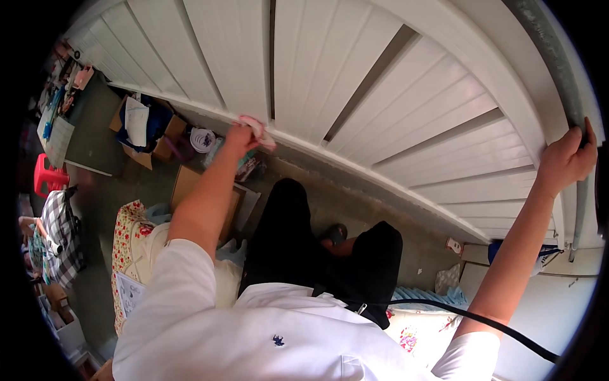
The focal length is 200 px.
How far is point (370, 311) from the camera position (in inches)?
16.86

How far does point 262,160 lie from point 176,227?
741mm

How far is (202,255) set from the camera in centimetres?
23.5

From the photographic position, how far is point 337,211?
3.743 ft

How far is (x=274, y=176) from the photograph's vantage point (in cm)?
107.7

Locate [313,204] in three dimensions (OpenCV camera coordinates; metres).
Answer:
(0.000, 0.082, 1.125)

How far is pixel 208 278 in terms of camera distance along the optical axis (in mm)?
211

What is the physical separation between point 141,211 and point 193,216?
1.799 ft

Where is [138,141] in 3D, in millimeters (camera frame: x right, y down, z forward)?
(-886, -248, 661)

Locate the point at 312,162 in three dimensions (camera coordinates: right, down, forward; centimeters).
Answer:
(-0.8, -15.6, 108.2)

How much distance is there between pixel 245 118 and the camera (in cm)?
50.3

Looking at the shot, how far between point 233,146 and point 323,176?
709mm

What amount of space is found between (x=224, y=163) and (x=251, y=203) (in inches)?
24.00

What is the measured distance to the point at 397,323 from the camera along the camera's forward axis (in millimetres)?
595

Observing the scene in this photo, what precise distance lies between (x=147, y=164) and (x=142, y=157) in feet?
0.155

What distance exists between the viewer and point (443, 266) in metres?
1.254

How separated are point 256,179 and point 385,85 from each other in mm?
871

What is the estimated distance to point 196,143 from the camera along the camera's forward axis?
91.1 centimetres
